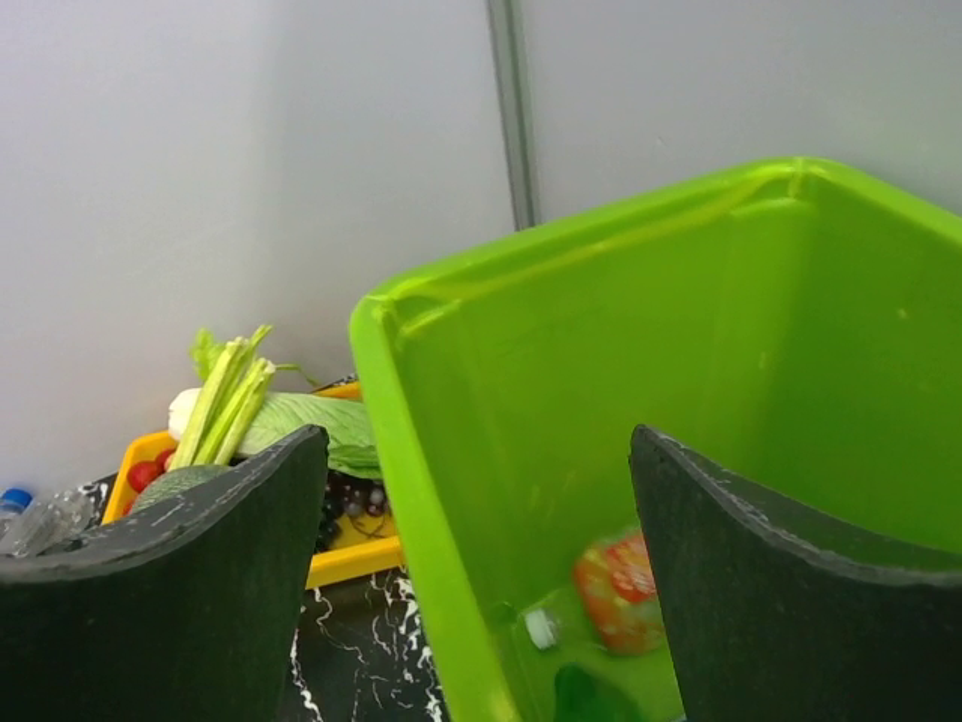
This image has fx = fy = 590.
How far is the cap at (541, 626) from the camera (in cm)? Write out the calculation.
Real span ~ 3.3 cm
Opposite edges: (535, 610), (550, 647)
Span in pixels = sqrt((550 - 535)**2 + (647 - 610)**2) = 40 px
Depth = focal length * real span / span in pixels = 590 * 3.3 / 40 = 48.7 cm
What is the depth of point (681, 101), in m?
0.457
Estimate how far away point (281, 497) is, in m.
0.113
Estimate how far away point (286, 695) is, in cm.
53.5
